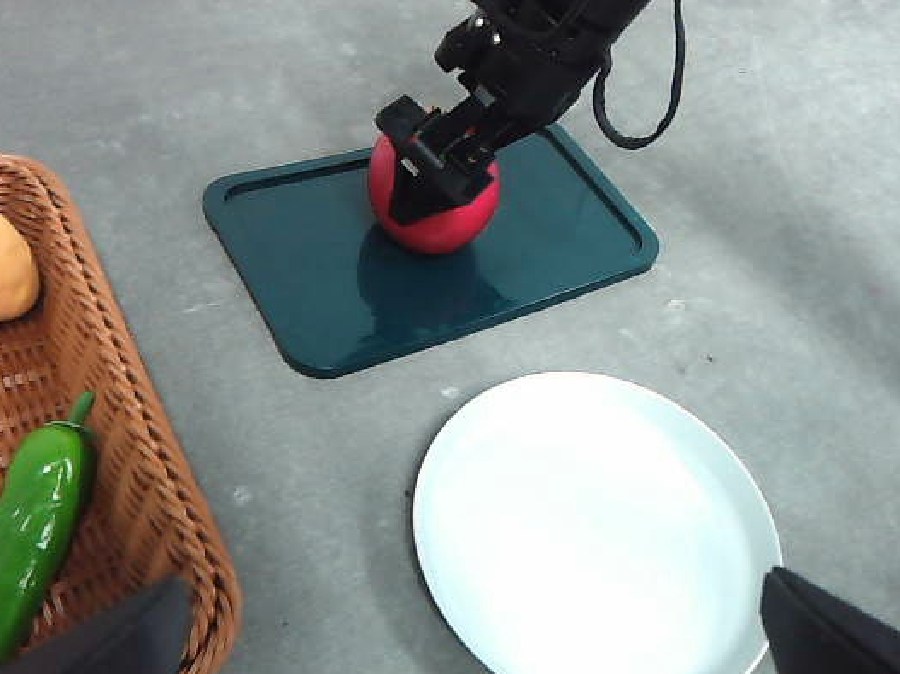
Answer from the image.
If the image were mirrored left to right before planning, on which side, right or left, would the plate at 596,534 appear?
left
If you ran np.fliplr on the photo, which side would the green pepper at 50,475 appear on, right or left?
right
